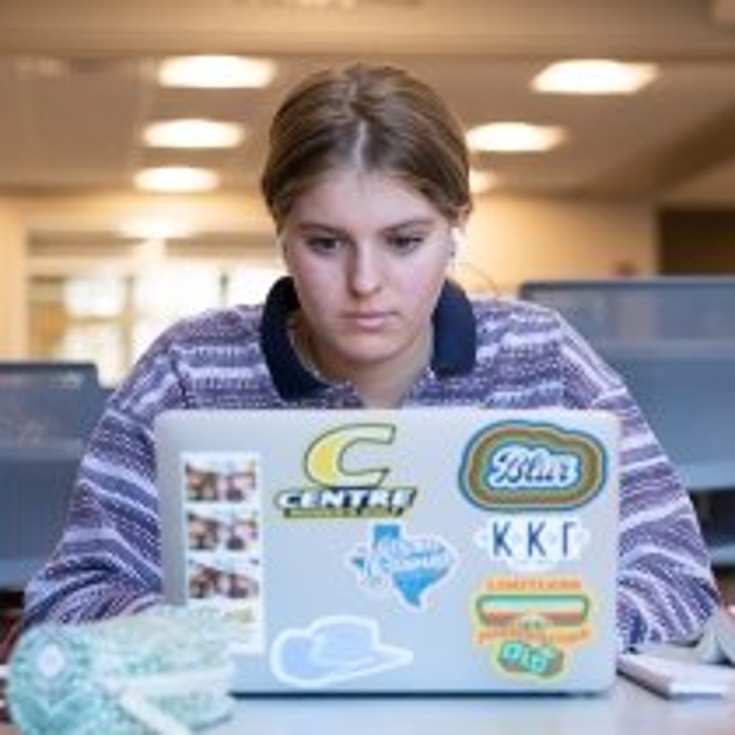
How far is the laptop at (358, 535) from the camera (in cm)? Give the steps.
Opposite edges: (162, 549), (616, 549)
Actual size ≈ 23.2 cm
Size in the image = 616 - 162 = 454 px
Focal length ≈ 2130 px
Depth = focal length × actual size / size in the image = 2130 × 23.2 / 454 = 108.8 cm
